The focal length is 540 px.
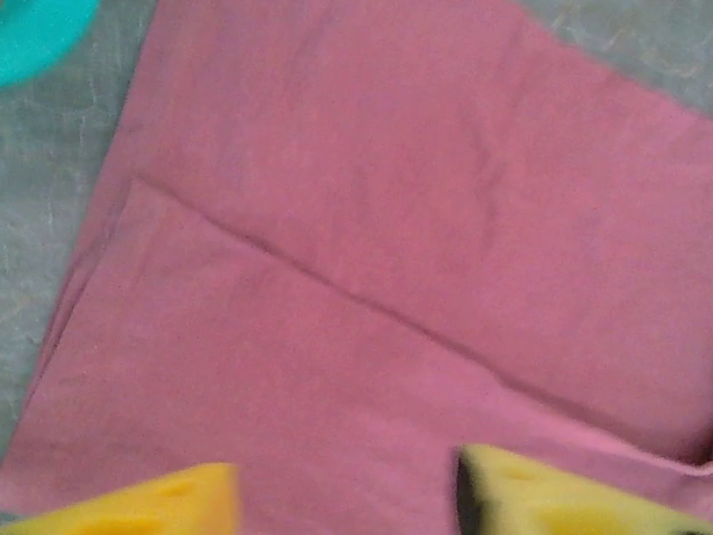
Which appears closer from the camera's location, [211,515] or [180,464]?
[211,515]

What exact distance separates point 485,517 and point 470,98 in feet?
0.87

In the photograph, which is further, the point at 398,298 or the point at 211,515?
the point at 398,298

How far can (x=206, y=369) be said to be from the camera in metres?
0.24

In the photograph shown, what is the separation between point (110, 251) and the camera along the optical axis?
22.9 centimetres

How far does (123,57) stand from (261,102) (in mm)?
64

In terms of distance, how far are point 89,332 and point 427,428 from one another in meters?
0.17

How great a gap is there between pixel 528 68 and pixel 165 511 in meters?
0.31

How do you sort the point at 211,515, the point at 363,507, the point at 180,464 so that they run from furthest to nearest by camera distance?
the point at 363,507 > the point at 180,464 > the point at 211,515

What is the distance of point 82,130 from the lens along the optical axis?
0.23 metres

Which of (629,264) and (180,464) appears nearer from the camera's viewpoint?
(180,464)

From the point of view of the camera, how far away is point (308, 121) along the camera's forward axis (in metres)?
0.27

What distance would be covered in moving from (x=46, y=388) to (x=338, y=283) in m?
0.14

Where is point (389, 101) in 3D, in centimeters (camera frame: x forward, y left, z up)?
(28.2, -1.7, 8.7)

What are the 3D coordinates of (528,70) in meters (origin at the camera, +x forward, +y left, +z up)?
(0.317, -0.100, 0.115)

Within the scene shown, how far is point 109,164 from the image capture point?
0.23 m

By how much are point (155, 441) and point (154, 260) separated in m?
0.08

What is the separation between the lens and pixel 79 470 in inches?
8.73

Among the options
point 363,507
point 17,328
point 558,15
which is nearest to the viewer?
point 17,328

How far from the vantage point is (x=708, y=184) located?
370 mm

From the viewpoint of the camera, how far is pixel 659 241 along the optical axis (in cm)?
35.2

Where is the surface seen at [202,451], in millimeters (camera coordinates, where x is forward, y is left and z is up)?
(241, 71, -84)

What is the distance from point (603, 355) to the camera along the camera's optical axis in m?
0.33
